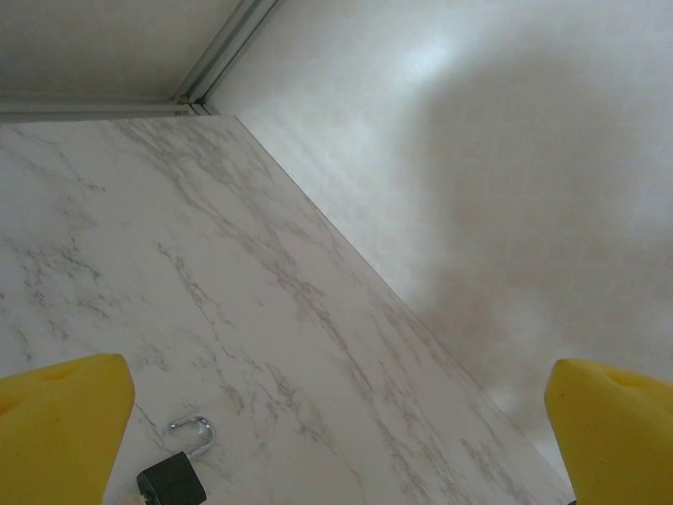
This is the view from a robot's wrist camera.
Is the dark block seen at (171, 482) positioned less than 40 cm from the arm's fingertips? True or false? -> true
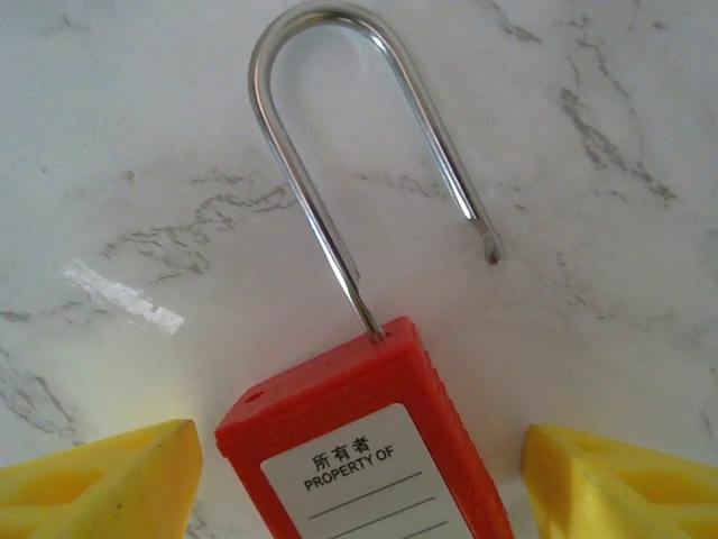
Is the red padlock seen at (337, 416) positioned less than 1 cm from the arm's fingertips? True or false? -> false
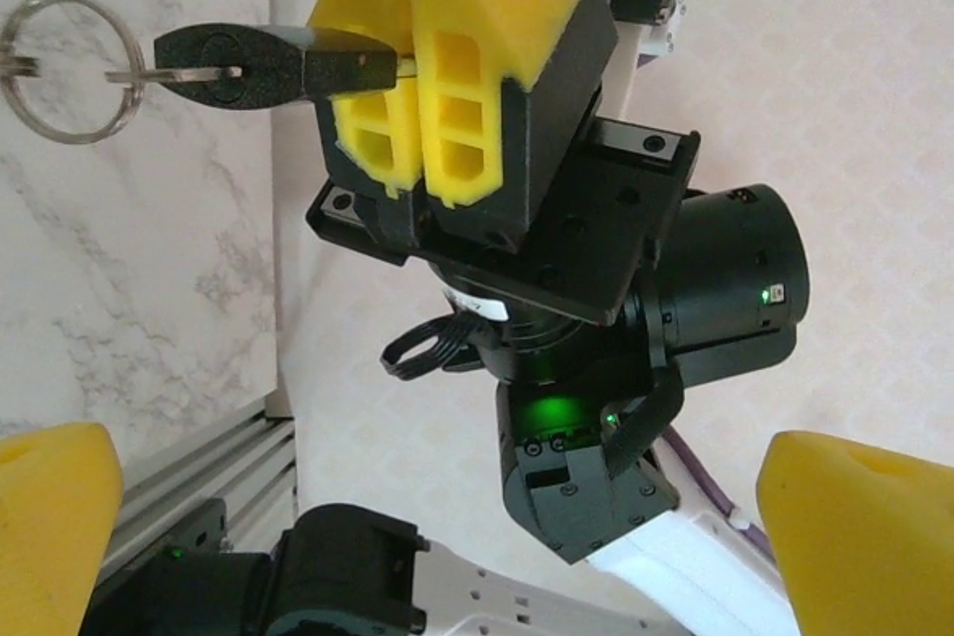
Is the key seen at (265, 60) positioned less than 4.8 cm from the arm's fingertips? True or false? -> false
